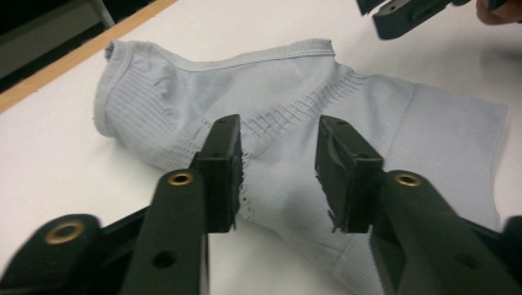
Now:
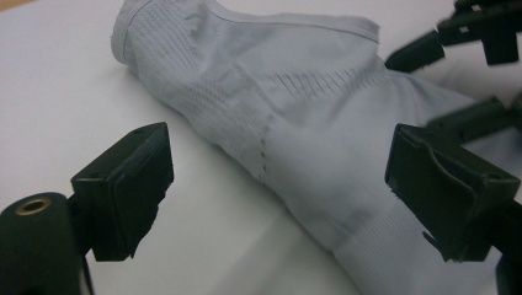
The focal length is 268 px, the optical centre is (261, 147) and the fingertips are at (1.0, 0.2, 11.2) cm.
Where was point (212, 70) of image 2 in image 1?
[185, 130]
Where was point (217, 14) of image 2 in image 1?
[184, 68]
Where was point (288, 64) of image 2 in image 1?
[251, 108]
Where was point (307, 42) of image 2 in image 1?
[266, 79]
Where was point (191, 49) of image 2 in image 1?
[165, 111]
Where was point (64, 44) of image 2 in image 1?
[57, 132]
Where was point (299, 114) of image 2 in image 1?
[272, 151]
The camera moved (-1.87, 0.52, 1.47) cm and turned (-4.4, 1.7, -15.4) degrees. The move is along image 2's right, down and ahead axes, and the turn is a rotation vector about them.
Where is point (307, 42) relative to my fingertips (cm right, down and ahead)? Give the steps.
In image 1: (266, 79)
Lens distortion: small
Without the rotation = (266, 79) rotated by (4.4, -1.7, 15.4) degrees = (279, 60)
Parallax in x = 279 - 307 = -28 px
Pixels from centre = 279 - 261 = 18 px
Depth = (focal length × move right - pixels from centre × move ahead) / parallax = (268 × (-1.87) - 18 × 1.47) / (-28) = (-501.16 - 26.46) / (-28) = -527.62 / (-28) = 18.8 cm
Right of the camera = (x - centre x) × depth / focal length = (307 - 261) × 18.8 / 268 = 3.2 cm
Down from the camera = (y - centre y) × depth / focal length = (42 - 147) × 18.8 / 268 = -7.4 cm
From the fingertips = (right, down, depth) - fingertips = (3.2, -7.4, 18.8) - (1.0, 0.2, 11.2) = (2.2, -7.6, 7.6) cm
If I closed now, would that point be between the fingertips? no
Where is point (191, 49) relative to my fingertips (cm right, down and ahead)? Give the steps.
In image 1: (165, 111)
Lens distortion: small
Without the rotation = (165, 111) rotated by (4.4, -1.7, 15.4) degrees = (171, 63)
Parallax in x = 171 - 191 = -20 px
Pixels from centre = 171 - 261 = -90 px
Depth = (focal length × move right - pixels from centre × move ahead) / parallax = (268 × (-1.87) - (-90) × 1.47) / (-20) = (-501.16 - (-132.3)) / (-20) = -368.86 / (-20) = 18.4 cm
Right of the camera = (x - centre x) × depth / focal length = (191 - 261) × 18.4 / 268 = -4.8 cm
Down from the camera = (y - centre y) × depth / focal length = (49 - 147) × 18.4 / 268 = -6.7 cm
From the fingertips = (right, down, depth) - fingertips = (-4.8, -6.7, 18.4) - (1.0, 0.2, 11.2) = (-5.8, -6.9, 7.2) cm
If I closed now, would that point be between the fingertips? no
